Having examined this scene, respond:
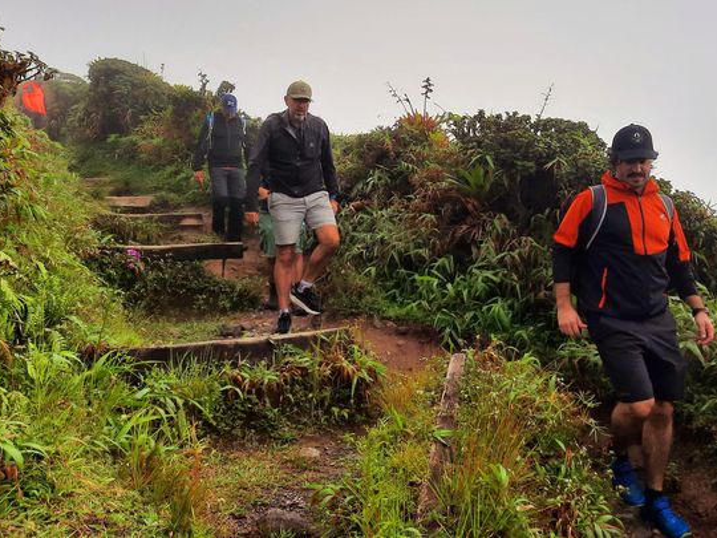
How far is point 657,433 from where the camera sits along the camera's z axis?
150 inches

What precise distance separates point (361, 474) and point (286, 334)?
6.70 feet

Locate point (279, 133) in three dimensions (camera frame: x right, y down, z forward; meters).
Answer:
(-0.76, -1.32, 6.08)

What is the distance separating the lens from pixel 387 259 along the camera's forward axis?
285 inches

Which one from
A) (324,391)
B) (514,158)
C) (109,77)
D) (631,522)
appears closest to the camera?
(631,522)

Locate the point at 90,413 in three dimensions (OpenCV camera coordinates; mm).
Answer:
(-1563, 848, 3735)

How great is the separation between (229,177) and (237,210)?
0.61 m

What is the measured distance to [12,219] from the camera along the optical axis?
445 cm

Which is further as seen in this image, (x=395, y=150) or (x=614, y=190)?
(x=395, y=150)

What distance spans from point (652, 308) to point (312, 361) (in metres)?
2.59

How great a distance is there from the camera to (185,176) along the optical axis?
41.4 feet

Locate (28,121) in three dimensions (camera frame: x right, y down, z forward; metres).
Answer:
(-4.06, -1.82, 7.91)

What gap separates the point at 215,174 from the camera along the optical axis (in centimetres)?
978

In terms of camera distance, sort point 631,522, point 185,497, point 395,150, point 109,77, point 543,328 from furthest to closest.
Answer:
point 109,77, point 395,150, point 543,328, point 631,522, point 185,497

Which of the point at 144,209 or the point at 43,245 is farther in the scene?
the point at 144,209

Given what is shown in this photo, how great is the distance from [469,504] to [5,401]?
7.86 feet

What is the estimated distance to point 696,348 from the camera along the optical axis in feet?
15.2

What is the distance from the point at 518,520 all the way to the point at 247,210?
4.31 meters

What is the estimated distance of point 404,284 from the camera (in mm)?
7024

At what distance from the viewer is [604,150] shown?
24.2 feet

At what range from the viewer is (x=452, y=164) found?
26.9ft

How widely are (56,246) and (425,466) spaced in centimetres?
397

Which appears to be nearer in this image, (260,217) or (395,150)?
(260,217)
